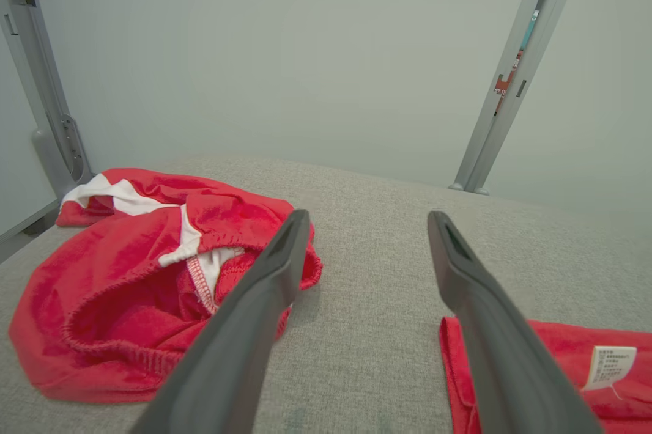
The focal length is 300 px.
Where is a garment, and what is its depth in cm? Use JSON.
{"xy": [126, 291], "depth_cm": 16.3}
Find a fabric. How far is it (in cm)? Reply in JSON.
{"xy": [588, 274], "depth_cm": 29.5}
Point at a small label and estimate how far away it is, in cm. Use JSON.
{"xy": [613, 358], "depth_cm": 16.1}
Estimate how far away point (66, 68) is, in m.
0.65
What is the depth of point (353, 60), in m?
0.60
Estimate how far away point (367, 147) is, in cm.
70.1
